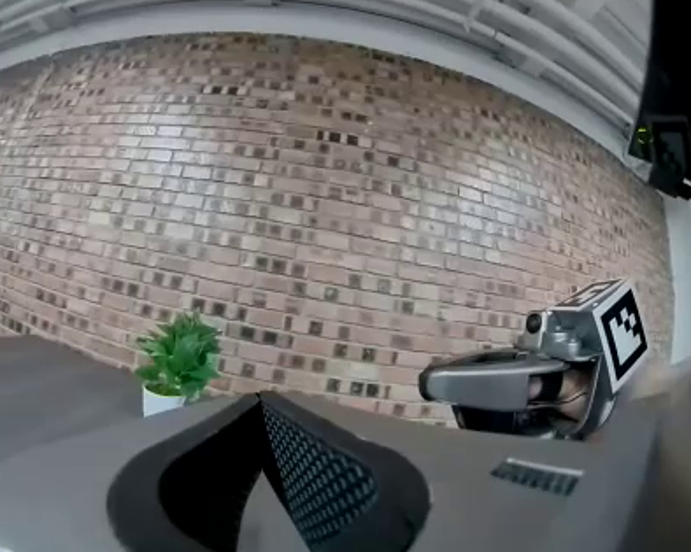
Say the depth of point (284, 30).
approximately 98.2cm
I'd like the distance from the camera to point (178, 263).
approximately 78.0cm
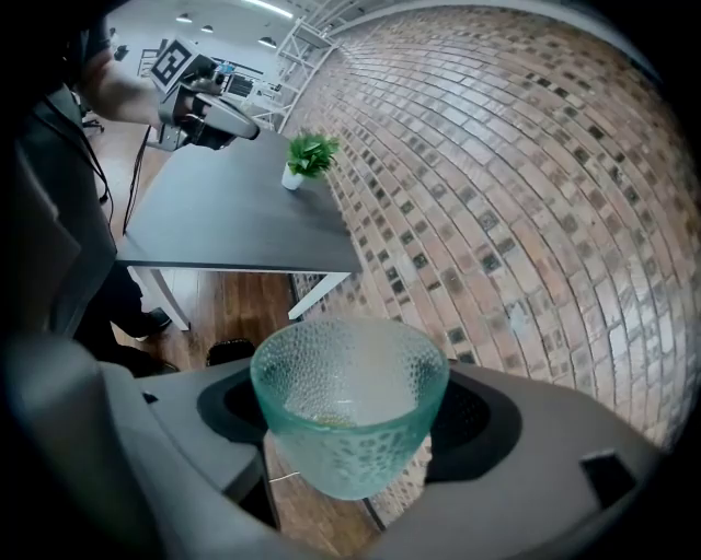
Say the depth of point (418, 352).
approximately 8.4cm
I'd like the distance from the camera to point (470, 216).
approximately 40.1cm
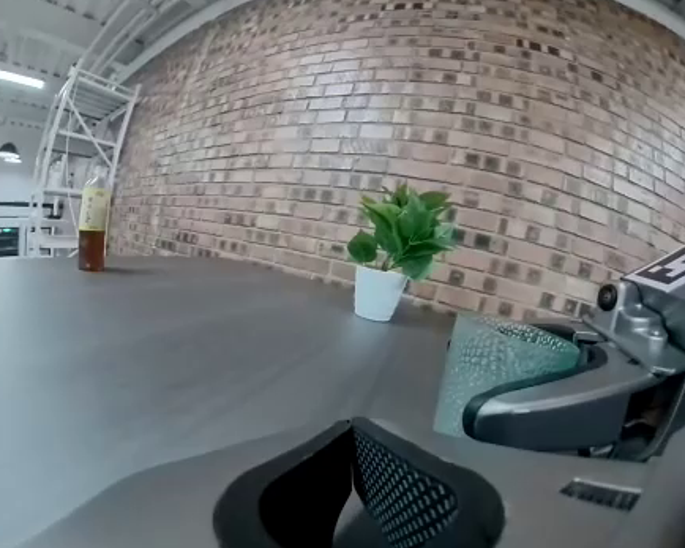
Say the depth of point (444, 283).
approximately 67.7cm
I'd like the distance from the camera to point (531, 158).
approximately 56.9cm
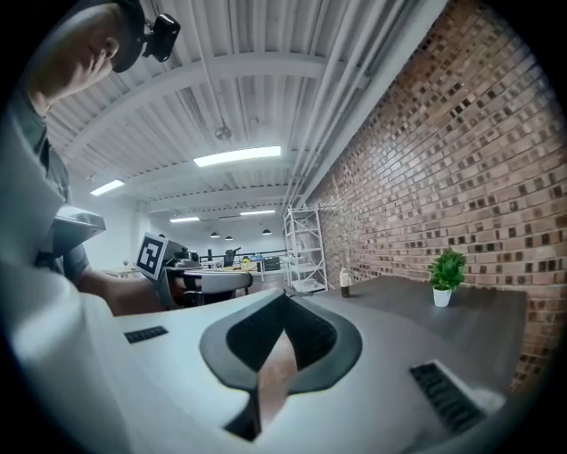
Say the depth of point (165, 258).
approximately 16.2cm
I'd like the distance from the camera to point (179, 260).
approximately 19.1cm
